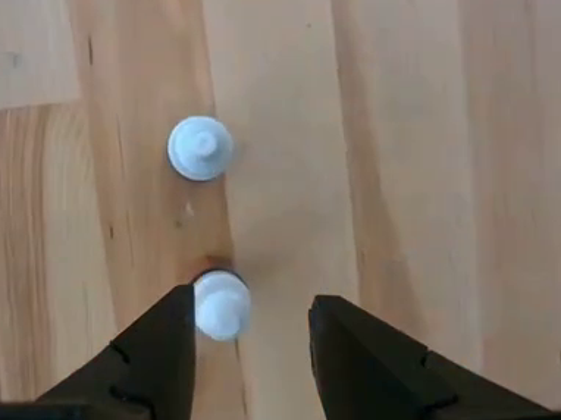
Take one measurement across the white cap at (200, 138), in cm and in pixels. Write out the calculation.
Real span ≈ 1.6 cm
Edge pixels: (200, 116), (200, 179)
Span in the image = 179 − 116 = 63 px
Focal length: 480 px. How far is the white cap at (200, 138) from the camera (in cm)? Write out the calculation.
Depth = focal length × real span ÷ span in the image = 480 × 1.6 ÷ 63 = 12.2 cm
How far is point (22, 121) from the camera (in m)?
0.15
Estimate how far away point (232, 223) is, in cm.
16.4
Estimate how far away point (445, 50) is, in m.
0.17
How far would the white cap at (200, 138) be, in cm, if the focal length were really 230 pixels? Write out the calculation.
Depth = focal length × real span ÷ span in the image = 230 × 1.6 ÷ 63 = 5.8 cm
